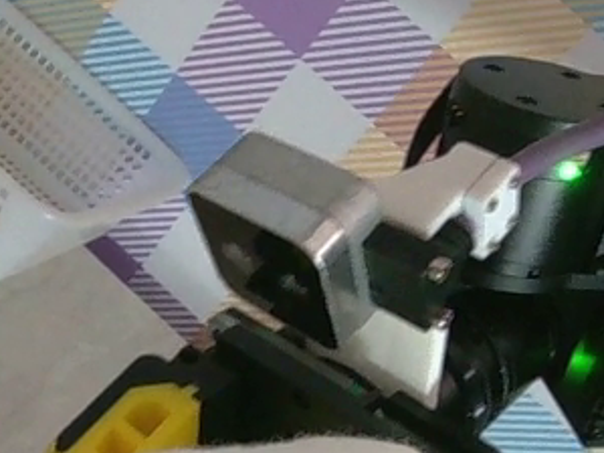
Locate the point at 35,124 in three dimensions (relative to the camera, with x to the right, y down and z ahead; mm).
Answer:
(-260, -98, 781)

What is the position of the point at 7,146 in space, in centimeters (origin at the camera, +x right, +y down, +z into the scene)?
(-28.3, -7.6, 76.7)

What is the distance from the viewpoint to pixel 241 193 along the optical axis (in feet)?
0.594

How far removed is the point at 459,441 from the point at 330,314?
48 millimetres

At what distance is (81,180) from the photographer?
2.556ft

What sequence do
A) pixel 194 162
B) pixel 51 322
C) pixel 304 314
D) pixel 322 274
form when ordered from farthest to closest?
pixel 194 162 > pixel 51 322 > pixel 304 314 > pixel 322 274

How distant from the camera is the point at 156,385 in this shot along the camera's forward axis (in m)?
0.209

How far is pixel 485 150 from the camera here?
0.234 metres

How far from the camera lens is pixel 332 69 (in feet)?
2.402

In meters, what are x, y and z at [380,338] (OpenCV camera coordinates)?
(0.021, 0.030, 0.207)

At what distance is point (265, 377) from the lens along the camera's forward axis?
8.36 inches

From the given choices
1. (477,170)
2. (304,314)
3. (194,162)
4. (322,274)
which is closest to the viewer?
(322,274)

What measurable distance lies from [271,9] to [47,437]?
0.427 metres

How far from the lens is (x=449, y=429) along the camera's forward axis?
199 mm

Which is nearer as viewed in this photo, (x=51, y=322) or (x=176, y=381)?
(x=176, y=381)

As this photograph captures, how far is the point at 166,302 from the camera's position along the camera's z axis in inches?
31.95

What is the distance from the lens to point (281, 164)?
18.3 cm

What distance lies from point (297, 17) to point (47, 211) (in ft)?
1.032

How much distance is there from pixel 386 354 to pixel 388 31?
1.789 ft

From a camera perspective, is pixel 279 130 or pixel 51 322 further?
pixel 279 130

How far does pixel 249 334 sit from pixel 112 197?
576mm

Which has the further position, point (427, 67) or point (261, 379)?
point (427, 67)

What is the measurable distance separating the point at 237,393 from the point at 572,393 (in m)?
0.132
